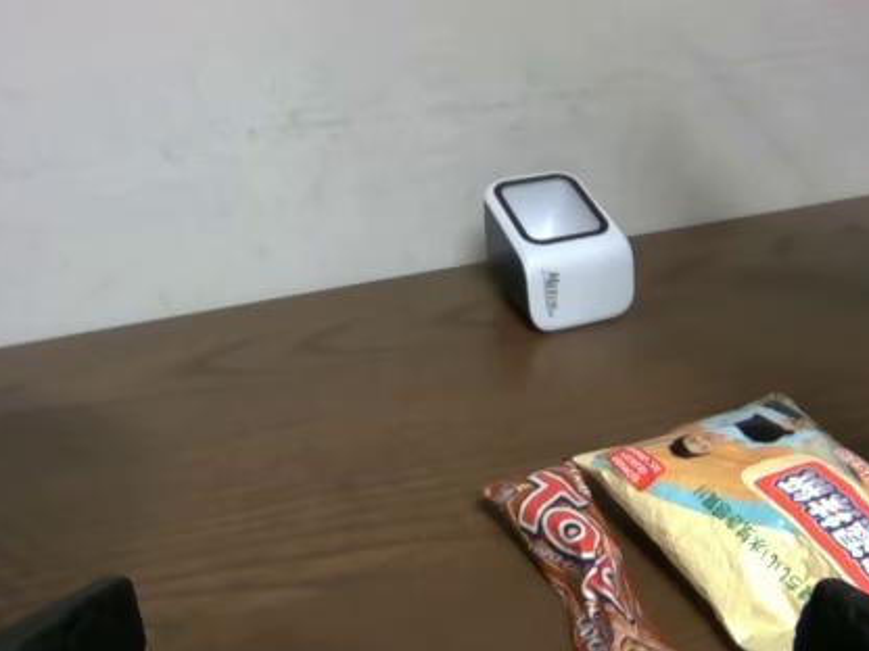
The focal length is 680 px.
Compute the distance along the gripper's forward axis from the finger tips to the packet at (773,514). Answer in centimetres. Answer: About 15.8 centimetres.
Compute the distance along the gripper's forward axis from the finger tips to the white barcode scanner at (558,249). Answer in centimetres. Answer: About 41.6 centimetres.
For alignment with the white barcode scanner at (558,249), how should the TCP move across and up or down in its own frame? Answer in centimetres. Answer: Move the gripper 6.8 centimetres right and 6.2 centimetres down.
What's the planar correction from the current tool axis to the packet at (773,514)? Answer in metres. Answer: The sideways and vertical offset from the gripper's axis to the packet at (773,514) is 0.130 metres right and 0.104 metres down.
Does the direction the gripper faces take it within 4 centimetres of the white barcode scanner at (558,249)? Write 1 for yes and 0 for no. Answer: 0
